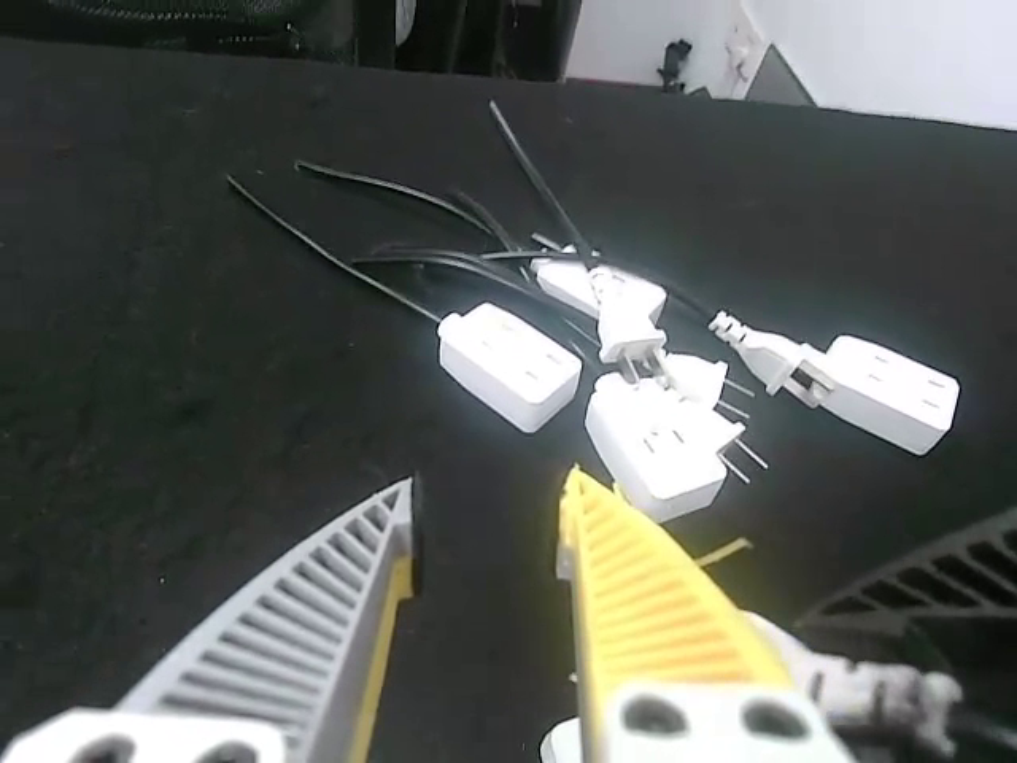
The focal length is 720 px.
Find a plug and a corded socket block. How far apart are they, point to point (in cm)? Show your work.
Plug: at (506, 364), depth ≈ 26.3 cm
Corded socket block: at (669, 476), depth ≈ 24.1 cm
Offset in the image plane ≈ 6.6 cm
Depth offset = 26.3 - 24.1 = 2.2 cm
Distance = sqrt(offset in the image plane^2 + depth offset^2) = sqrt(6.6^2 + 2.2^2) = 7.0 cm
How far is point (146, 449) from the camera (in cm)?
24.3
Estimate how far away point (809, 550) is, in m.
0.252
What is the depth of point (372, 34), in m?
0.632
